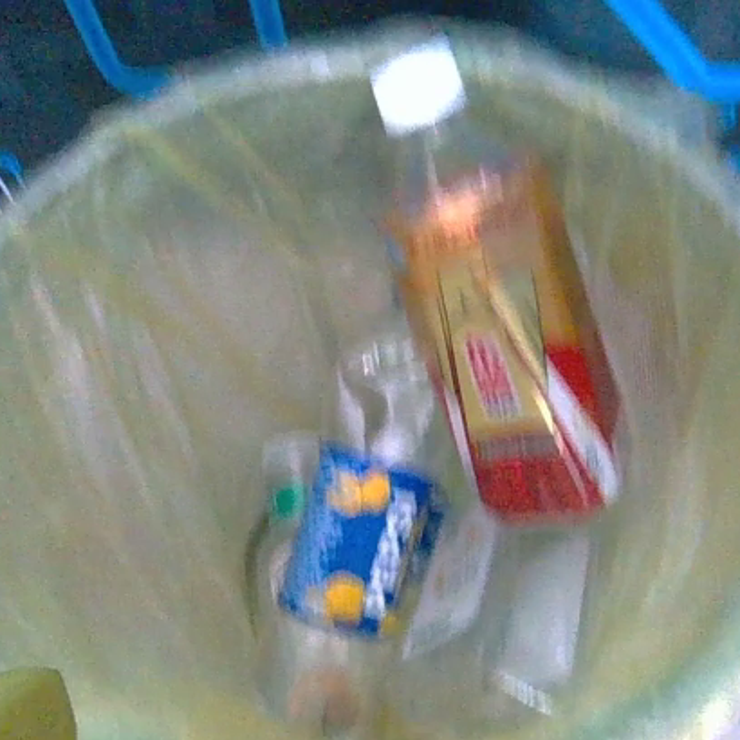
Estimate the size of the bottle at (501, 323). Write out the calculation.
Physical size ≈ 18.7 cm
Opposite edges: (417, 47), (561, 516)
Size in the image = √((561 - 417)² + (516 - 47)²) = 491 px
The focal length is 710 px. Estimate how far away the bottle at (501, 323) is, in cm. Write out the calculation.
Depth = focal length · physical size / size in the image = 710 · 18.7 / 491 = 27.0 cm
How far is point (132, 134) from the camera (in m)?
0.253
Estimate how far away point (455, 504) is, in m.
0.345
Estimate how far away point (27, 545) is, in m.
0.238
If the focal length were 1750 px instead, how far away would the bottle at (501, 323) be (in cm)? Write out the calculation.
Depth = focal length · physical size / size in the image = 1750 · 18.7 / 491 = 66.6 cm
